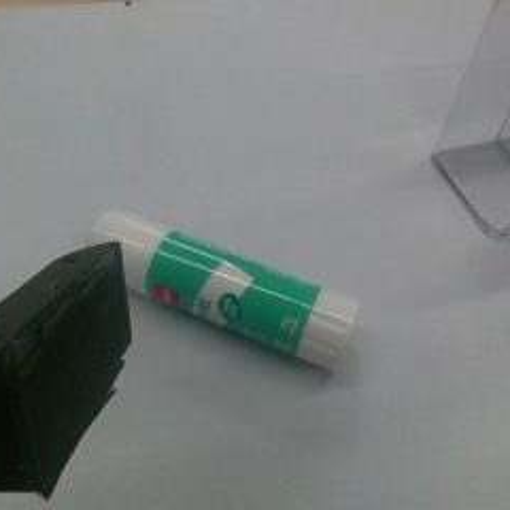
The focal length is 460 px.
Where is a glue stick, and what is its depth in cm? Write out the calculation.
Location: (292, 313)
Opposite edges: (92, 234), (346, 336)
Apparent size = sqrt((346 - 92)^2 + (336 - 234)^2) = 274 px
Real size: about 9.4 cm
Distance from the camera = focal length * real size / apparent size = 460 * 9.4 / 274 = 15.8 cm
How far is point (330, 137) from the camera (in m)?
0.239
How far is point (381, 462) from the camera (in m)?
0.146
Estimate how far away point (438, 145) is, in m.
0.224
